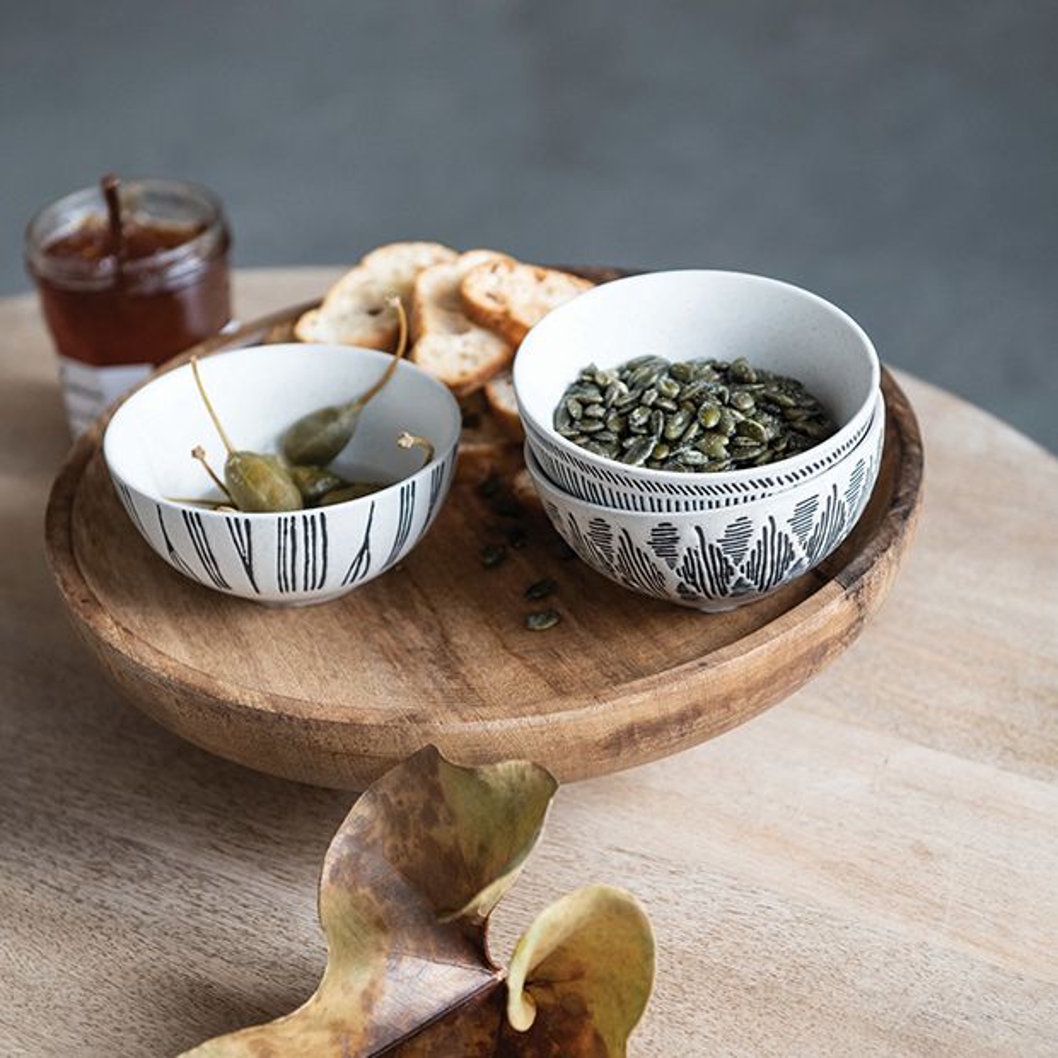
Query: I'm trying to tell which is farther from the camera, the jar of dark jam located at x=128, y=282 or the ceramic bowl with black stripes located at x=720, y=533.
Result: The jar of dark jam
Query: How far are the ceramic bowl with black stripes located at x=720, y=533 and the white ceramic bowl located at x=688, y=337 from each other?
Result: 110 millimetres
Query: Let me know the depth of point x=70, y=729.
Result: 764 millimetres
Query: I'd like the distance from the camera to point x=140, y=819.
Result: 727 millimetres
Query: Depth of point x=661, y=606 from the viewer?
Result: 728 millimetres
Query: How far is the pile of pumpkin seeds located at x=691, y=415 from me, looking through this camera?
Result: 717 millimetres
